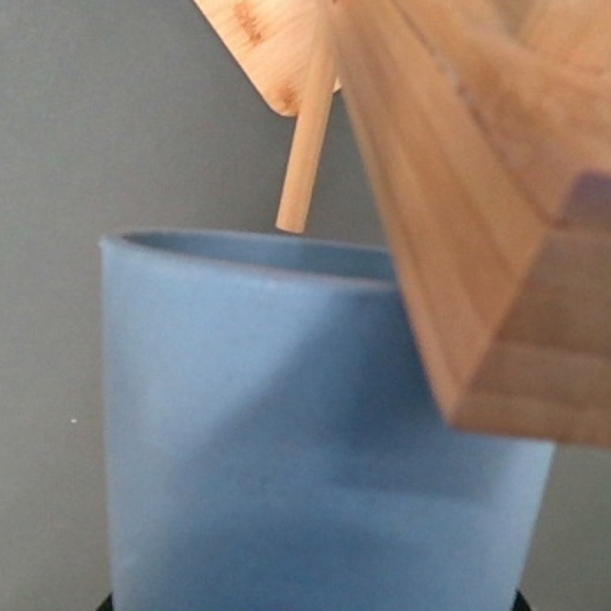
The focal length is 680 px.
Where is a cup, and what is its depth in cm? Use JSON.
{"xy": [314, 527], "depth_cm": 8.7}
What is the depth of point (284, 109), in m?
0.366
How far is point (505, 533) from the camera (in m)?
0.100
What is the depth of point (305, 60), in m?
0.349
